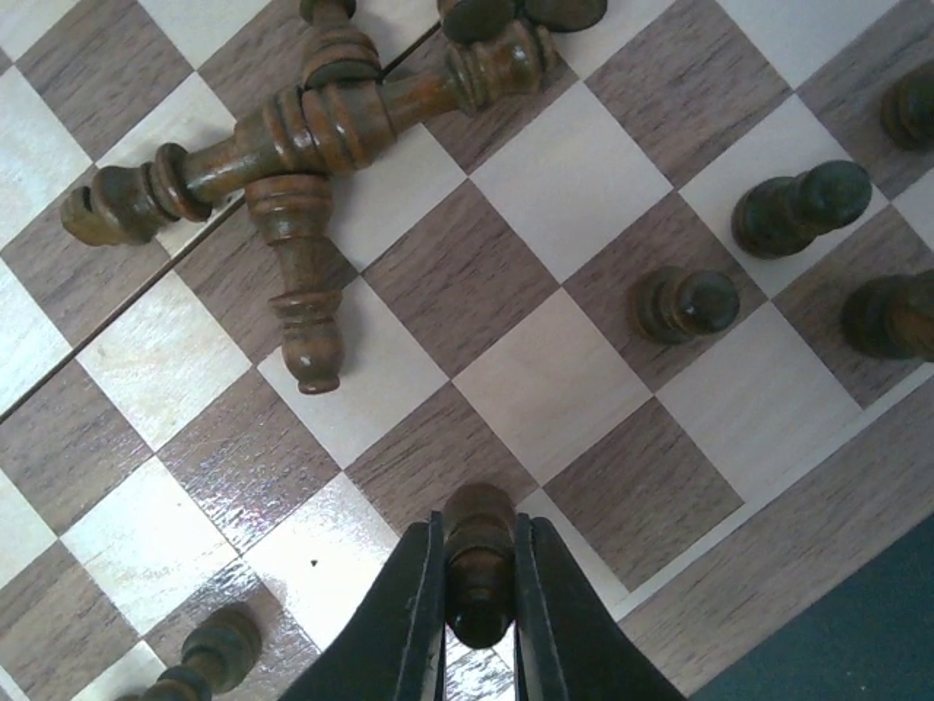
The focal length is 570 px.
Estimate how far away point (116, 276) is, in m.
0.13
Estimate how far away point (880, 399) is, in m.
0.12
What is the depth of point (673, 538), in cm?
12.0
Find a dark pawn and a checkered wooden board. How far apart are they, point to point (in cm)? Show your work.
Dark pawn: pixel (780, 218), depth ≈ 10.1 cm
Checkered wooden board: pixel (721, 475), depth ≈ 11.9 cm
Offset across the image ≈ 5.0 cm
Depth offset = 11.9 - 10.1 = 1.8 cm
Distance = sqrt(offset across the image^2 + depth offset^2) = sqrt(5.0^2 + 1.8^2) = 5.3 cm
